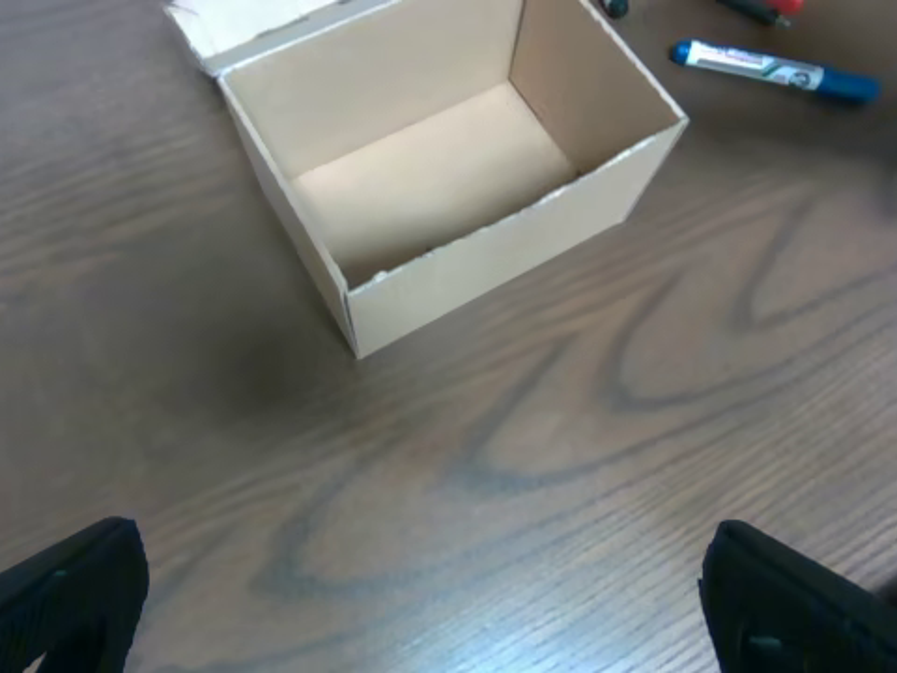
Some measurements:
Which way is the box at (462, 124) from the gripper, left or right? Right
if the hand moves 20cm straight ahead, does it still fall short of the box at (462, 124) Yes
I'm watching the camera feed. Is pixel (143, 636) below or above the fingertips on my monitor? Below
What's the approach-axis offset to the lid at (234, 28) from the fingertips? 0.388m
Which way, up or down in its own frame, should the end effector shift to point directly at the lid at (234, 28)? Up
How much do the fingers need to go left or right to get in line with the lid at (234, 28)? Left 0.126m
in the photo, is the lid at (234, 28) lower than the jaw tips No
